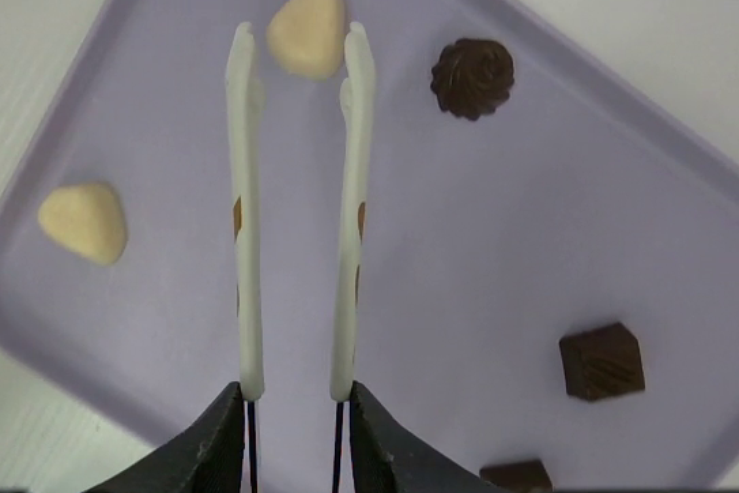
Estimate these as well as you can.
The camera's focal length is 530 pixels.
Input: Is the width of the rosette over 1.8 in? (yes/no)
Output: no
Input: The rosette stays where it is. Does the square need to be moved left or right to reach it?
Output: left
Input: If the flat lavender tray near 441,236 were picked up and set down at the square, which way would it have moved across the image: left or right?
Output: right
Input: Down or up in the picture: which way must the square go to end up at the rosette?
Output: up
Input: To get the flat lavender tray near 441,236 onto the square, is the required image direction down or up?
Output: down
